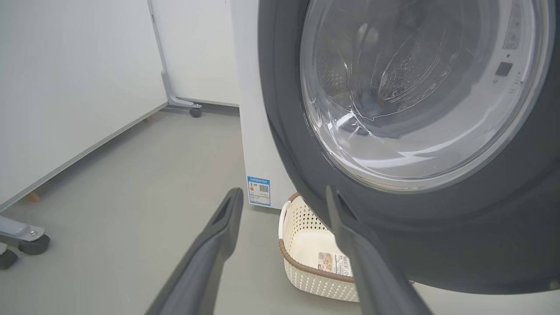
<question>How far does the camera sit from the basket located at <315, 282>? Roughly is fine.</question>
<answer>Approximately 15 in.</answer>
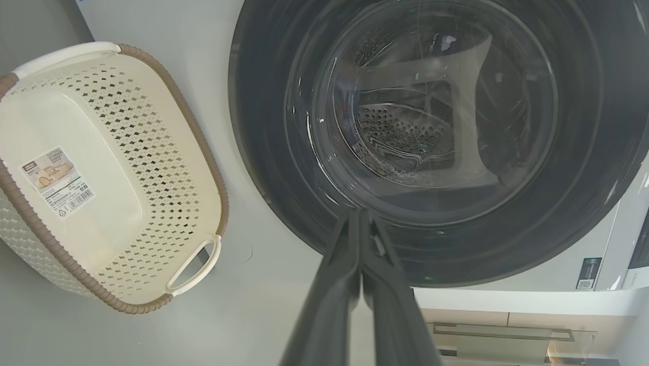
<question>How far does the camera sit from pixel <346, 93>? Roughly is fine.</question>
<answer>Approximately 15 in.</answer>
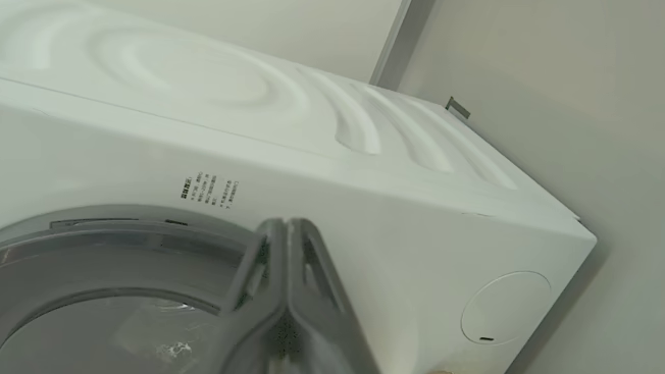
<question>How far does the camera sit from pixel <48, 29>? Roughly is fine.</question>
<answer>Approximately 20 in.</answer>
